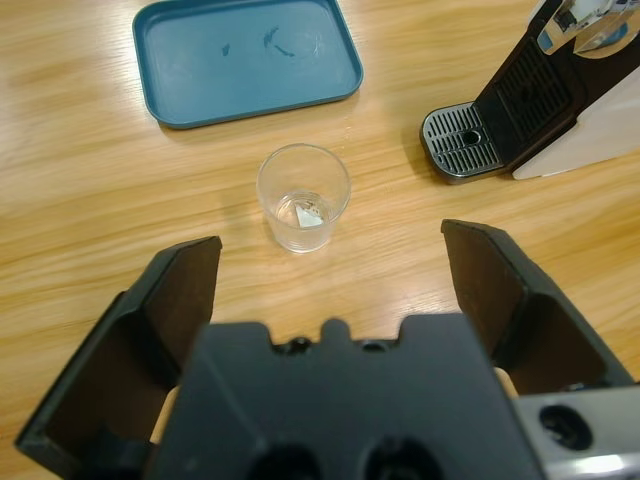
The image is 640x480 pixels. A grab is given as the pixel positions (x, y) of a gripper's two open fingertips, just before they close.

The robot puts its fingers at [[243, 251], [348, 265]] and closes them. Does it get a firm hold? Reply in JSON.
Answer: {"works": false, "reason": "misses"}

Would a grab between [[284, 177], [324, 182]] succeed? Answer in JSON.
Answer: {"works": false, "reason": "too_narrow"}

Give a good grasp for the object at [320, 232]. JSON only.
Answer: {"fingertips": [[251, 183], [355, 194]]}

